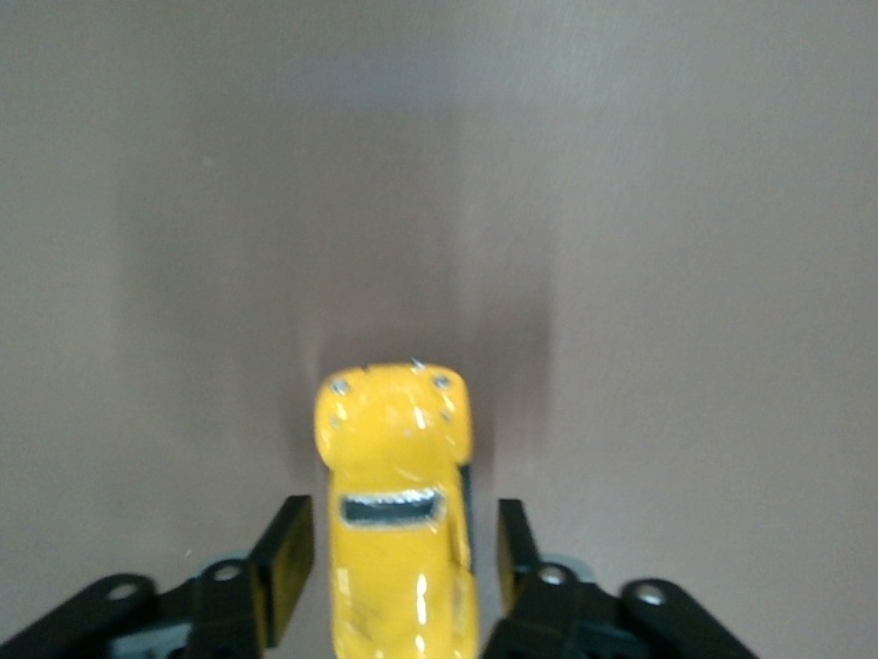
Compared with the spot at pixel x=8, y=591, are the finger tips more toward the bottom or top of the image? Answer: top
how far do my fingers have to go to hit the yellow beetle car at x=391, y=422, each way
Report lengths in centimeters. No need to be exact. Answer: left by 0, then up by 4, then back by 2
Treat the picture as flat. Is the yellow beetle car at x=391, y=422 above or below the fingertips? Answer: above
